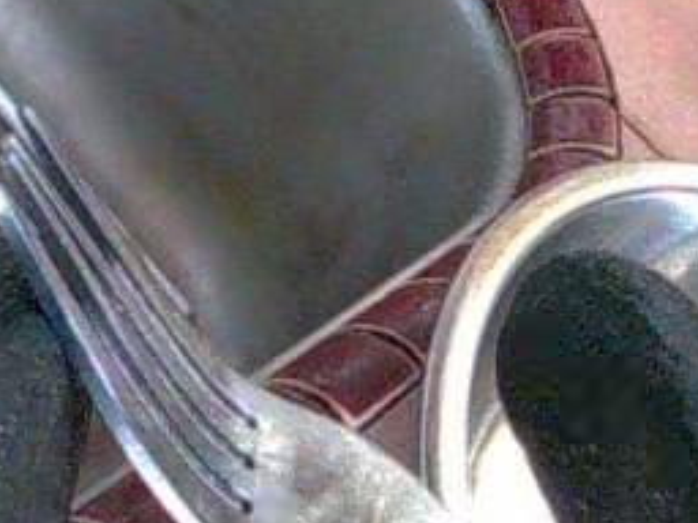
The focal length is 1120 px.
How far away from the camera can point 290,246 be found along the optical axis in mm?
334

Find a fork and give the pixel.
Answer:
(235, 458)

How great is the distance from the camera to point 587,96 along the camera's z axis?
0.819ft

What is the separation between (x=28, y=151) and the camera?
10.1cm

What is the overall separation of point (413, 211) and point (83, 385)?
0.641ft

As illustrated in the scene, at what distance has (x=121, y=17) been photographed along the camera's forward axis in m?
0.35

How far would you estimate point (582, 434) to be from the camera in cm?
9.3

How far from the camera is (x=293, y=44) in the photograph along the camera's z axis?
31.4 centimetres

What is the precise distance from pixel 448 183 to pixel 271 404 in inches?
6.52

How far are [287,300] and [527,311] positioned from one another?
234 mm

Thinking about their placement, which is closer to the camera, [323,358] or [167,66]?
[323,358]

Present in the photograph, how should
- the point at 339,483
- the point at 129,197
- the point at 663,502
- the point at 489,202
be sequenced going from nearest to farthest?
the point at 663,502 → the point at 339,483 → the point at 489,202 → the point at 129,197

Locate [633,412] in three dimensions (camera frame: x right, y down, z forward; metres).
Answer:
(0.021, 0.011, 0.085)

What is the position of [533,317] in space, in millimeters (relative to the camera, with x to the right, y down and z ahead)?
(17, 5, 104)

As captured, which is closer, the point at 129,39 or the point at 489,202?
the point at 489,202

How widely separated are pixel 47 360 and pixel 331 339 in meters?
0.10

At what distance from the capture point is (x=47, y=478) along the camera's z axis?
0.263 feet

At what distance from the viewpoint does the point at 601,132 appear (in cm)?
24.1
